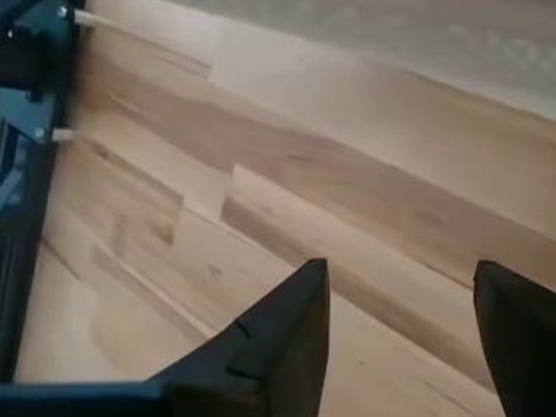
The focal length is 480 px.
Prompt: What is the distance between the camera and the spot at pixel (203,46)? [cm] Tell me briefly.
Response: Estimated at 35.1 cm.

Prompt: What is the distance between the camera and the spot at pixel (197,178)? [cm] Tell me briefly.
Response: Estimated at 35.9 cm.

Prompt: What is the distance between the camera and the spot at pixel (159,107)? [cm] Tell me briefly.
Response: Estimated at 38.2 cm.

